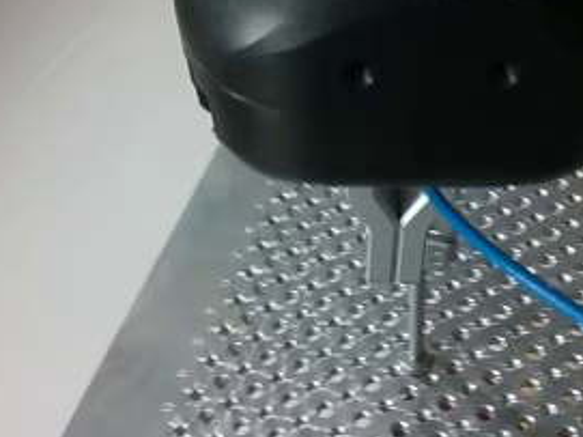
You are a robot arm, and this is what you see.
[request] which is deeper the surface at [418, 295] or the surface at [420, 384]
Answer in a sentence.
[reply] Comparing the surface at [420, 384] and the surface at [418, 295], the more distant object is the surface at [420, 384].
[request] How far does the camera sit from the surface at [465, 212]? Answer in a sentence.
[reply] From the lens, the surface at [465, 212] is about 0.404 m away.
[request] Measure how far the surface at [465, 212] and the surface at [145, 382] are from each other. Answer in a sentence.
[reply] The straight-line distance between the surface at [465, 212] and the surface at [145, 382] is 0.215 m.
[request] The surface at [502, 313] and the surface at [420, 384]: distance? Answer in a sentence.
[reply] As the crow flies, the surface at [502, 313] to the surface at [420, 384] is 0.065 m.
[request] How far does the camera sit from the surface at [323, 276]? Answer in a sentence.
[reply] The surface at [323, 276] sits 0.390 m from the camera.
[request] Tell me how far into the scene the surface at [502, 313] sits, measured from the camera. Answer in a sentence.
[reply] The surface at [502, 313] sits 0.361 m from the camera.
